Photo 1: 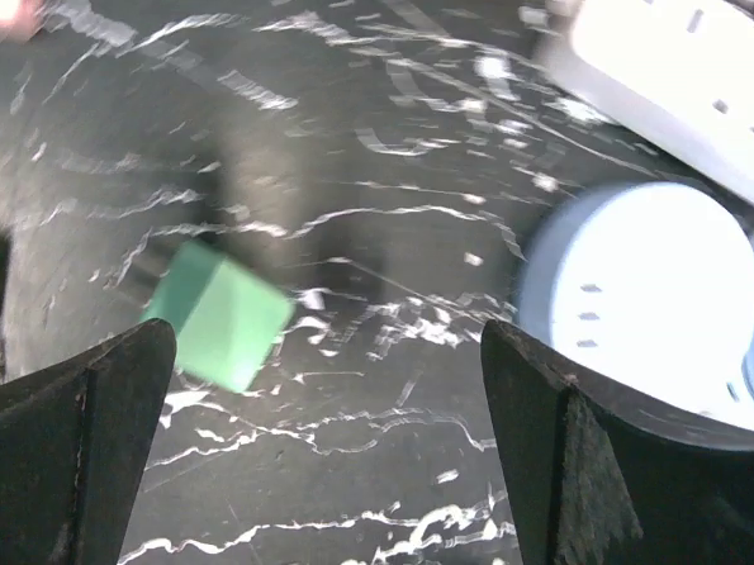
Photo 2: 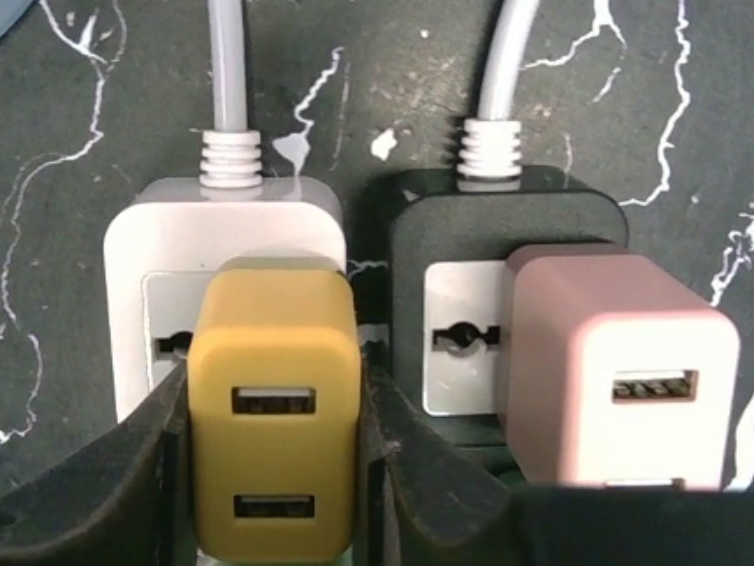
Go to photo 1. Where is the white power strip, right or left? right
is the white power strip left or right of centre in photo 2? left
